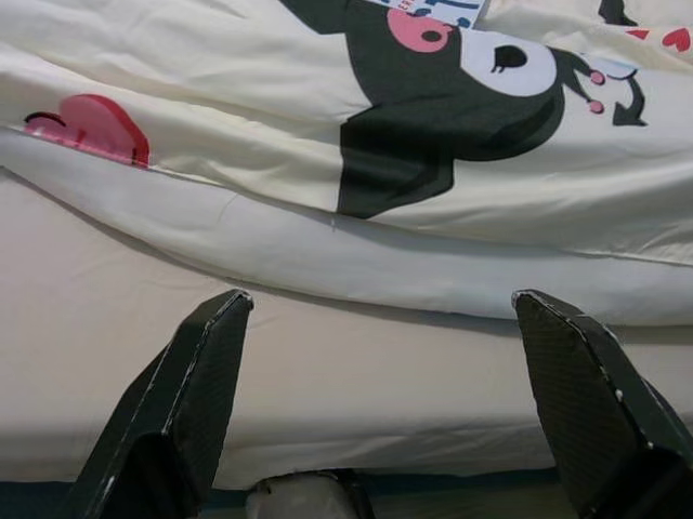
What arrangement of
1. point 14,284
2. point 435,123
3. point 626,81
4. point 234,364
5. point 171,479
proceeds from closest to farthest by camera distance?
point 171,479, point 234,364, point 14,284, point 435,123, point 626,81

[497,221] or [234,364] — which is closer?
[234,364]

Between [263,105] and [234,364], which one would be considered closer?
[234,364]

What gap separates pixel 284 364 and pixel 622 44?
408 millimetres

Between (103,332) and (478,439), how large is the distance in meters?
0.215

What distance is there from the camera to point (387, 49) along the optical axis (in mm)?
249

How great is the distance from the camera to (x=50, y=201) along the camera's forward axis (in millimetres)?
225

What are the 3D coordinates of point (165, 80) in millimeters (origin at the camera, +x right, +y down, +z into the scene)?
(-94, -90, 218)

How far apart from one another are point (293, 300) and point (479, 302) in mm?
113

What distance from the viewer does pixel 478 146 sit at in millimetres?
247

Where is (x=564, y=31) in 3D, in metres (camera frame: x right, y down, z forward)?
(0.192, -0.206, 0.392)

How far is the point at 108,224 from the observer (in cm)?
22.9

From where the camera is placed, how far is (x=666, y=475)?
6.4cm

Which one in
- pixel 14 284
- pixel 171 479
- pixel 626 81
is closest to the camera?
pixel 171 479

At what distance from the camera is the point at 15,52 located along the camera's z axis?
0.204 m

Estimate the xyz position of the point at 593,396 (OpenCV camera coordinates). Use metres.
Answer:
(0.042, 0.023, 0.075)

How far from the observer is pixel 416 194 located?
0.252 m

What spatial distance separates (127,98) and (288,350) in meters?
0.150

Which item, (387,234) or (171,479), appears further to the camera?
(387,234)

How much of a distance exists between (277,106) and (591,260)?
22.6cm

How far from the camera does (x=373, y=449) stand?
0.244 m

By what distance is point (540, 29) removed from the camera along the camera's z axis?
1.286ft

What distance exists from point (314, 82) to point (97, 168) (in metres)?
0.124
